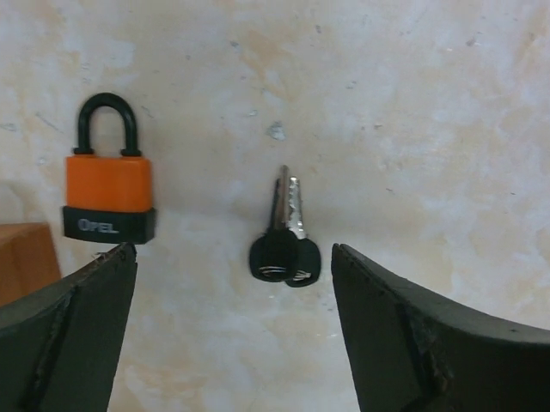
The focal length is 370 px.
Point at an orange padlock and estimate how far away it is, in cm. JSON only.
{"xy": [110, 214], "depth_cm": 17.9}
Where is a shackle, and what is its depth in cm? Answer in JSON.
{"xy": [105, 99], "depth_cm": 17.9}
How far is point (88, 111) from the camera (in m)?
0.182
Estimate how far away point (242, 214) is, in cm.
19.2
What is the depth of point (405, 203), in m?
0.177
